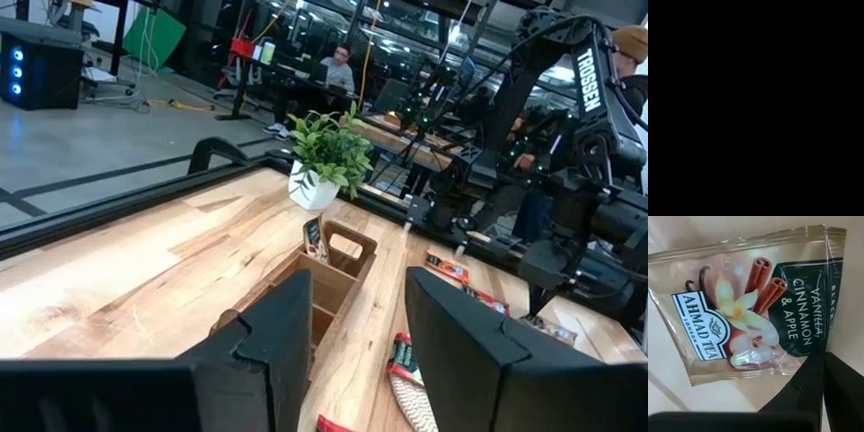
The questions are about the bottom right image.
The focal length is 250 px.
Between point (728, 221) and point (669, 403), what's closest to the camera?
Closer: point (728, 221)

Between point (713, 403) and point (801, 219), what's closest to the camera?
Closer: point (801, 219)

Between point (751, 346) and point (854, 254), what's closest to the camera?
Closer: point (854, 254)

Please give distance of point (669, 403) from point (798, 284).
The distance is about 12 centimetres.

Report the depth value at the pale tea sachet @ (741, 305).
Maybe 9 centimetres.

How far back from the lens is point (798, 284)?
Approximately 8 centimetres.

